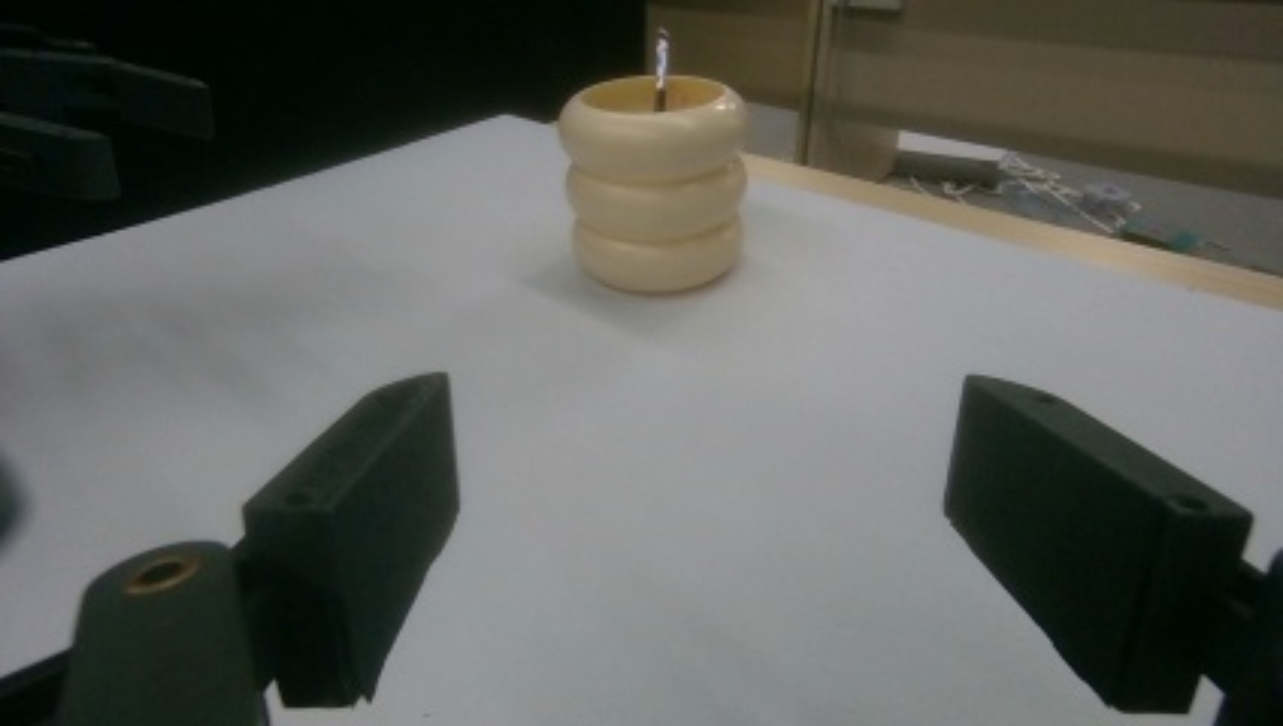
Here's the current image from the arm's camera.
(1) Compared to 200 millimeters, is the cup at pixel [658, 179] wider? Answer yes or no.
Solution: no
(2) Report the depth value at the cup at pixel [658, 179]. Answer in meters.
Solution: 0.333
